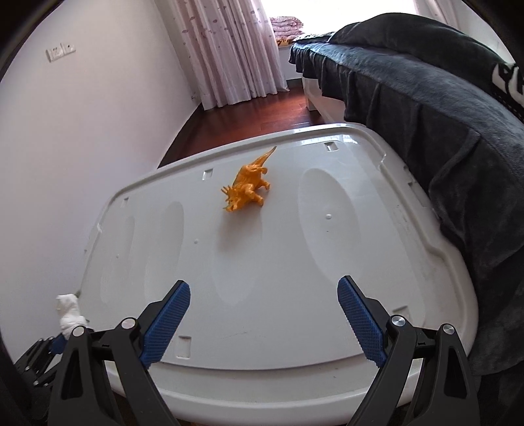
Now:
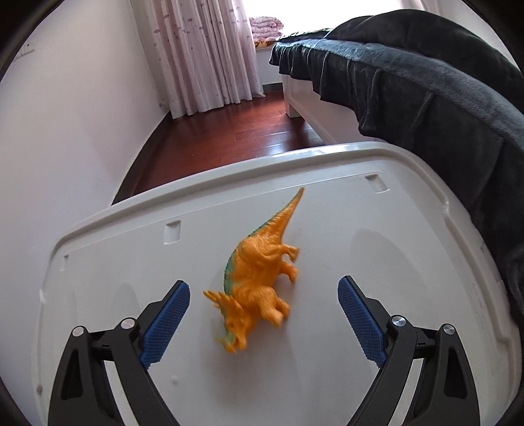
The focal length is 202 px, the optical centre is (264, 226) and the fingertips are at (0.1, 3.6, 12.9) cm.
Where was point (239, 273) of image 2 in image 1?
[238, 179]
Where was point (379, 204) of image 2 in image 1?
[329, 156]
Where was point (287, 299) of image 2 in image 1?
[262, 196]
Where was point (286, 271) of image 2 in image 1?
[263, 184]
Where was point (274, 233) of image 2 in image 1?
[258, 164]
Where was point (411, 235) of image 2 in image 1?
[345, 172]
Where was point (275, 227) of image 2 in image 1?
[258, 161]
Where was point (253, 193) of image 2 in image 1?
[256, 154]
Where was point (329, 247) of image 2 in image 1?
[290, 176]
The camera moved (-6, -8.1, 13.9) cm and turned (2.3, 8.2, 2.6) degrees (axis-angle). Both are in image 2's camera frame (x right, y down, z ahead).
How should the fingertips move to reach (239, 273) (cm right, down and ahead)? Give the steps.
Same point in image 1: (238, 179)
Lens distortion: small
Corrected for the turn = (238, 179) rotated by (-2.3, -8.2, -2.6) degrees = (206, 188)
Shift in y = 188 - 273 = -85 px
Pixels from centre = 188 - 226 = -38 px
Depth = (focal length * move down - pixels from centre * move ahead) / shift = (202 * (-8.1) - (-38) * 13.9) / (-85) = (-1636.2 - (-528.2)) / (-85) = -1108 / (-85) = 13.0 cm
Right of the camera = (x - centre x) * depth / focal length = (239 - 264) * 13.0 / 202 = -1.6 cm
Down from the camera = (y - centre y) * depth / focal length = (273 - 226) * 13.0 / 202 = 3.0 cm
Offset = (right, down, depth) - fingertips = (-1.6, 3.0, 13.0) - (0.1, 3.6, 12.9) = (-1.7, -0.6, 0.1) cm
Between the fingers? yes
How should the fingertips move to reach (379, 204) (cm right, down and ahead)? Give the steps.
Same point in image 1: (329, 156)
Lens distortion: too large to triangulate
Estimated depth ~ 17.7 cm
Right of the camera ~ 11.5 cm
Down from the camera ~ -2.2 cm
Offset = (right, down, depth) - fingertips = (11.5, -2.2, 17.7) - (0.1, 3.6, 12.9) = (11.4, -5.8, 4.8) cm
Between the fingers? no
